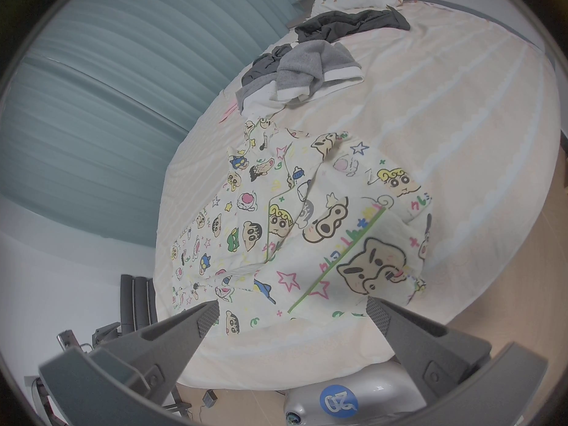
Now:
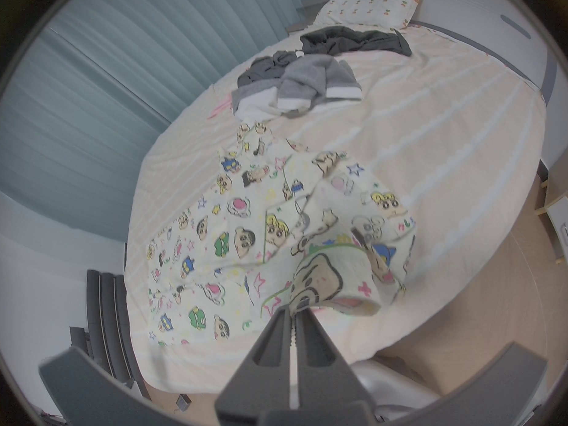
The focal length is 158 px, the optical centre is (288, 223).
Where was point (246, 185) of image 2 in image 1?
[253, 179]
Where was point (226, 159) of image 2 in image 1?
[235, 157]
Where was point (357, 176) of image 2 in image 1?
[362, 155]
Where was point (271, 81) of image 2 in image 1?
[270, 75]
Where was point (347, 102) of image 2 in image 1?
[347, 83]
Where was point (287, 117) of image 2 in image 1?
[290, 108]
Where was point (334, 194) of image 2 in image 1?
[336, 176]
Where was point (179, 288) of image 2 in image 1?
[195, 286]
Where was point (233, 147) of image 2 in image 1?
[242, 146]
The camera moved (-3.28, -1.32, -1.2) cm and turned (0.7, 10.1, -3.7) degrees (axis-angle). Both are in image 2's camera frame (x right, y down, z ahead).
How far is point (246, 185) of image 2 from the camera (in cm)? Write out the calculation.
Match in image 1: (253, 179)
Lens distortion: small
Corrected for the turn = (253, 179) rotated by (-0.7, -10.1, 3.7) degrees = (226, 175)
Shift in x = 226 − 246 = -20 px
Pixels from centre = 226 − 288 = -62 px
Depth = (focal length × move right − pixels from centre × move ahead) ÷ shift = (158 × (-3.28) − (-62) × (-1.2)) ÷ (-20) = (-518.24 − 74.4) ÷ (-20) = -592.64 ÷ (-20) = 29.6 cm
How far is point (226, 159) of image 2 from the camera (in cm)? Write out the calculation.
Match in image 1: (235, 157)
Lens distortion: too large to triangulate
Depth ≈ 33.2 cm
